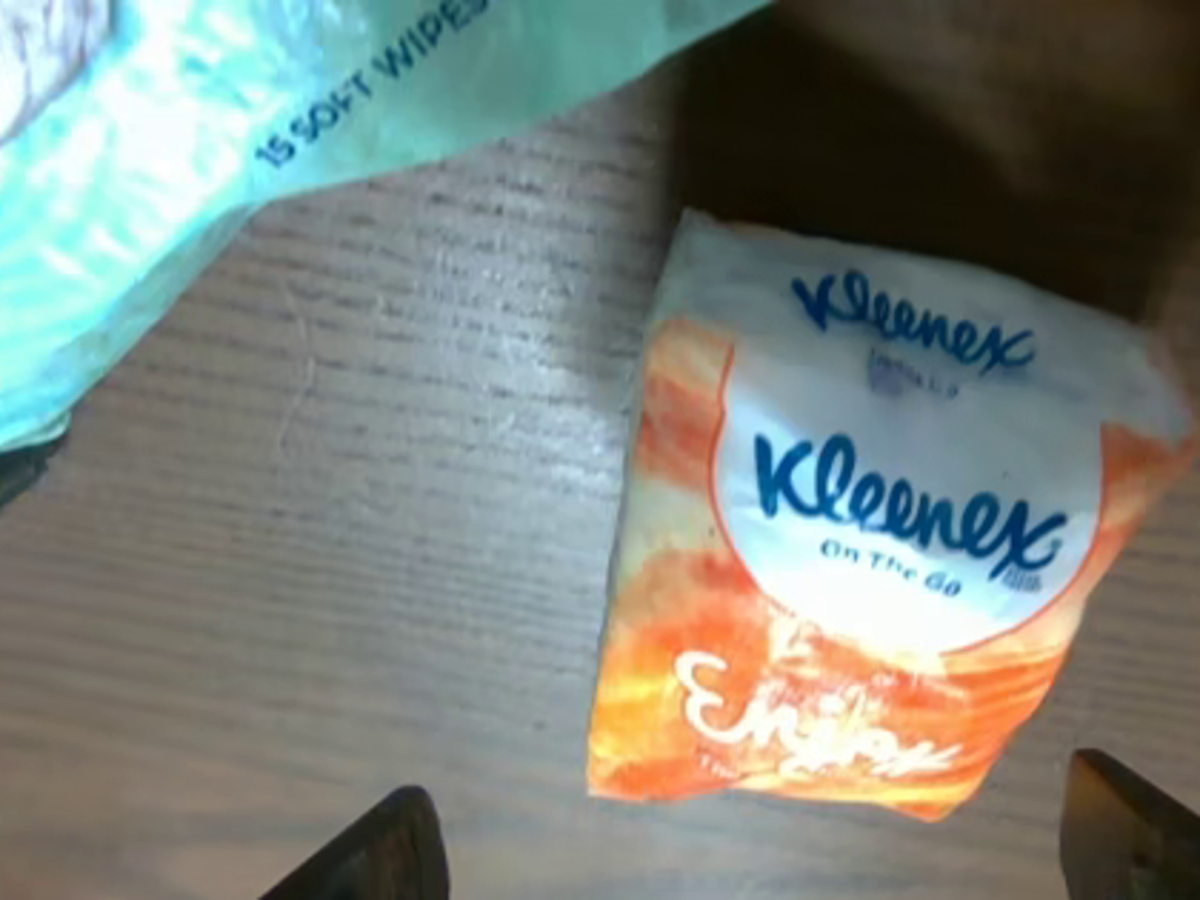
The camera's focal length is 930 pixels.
How wide is the packet seen at (915, 441) where the fingers would close on it?
Answer:
approximately 47 mm
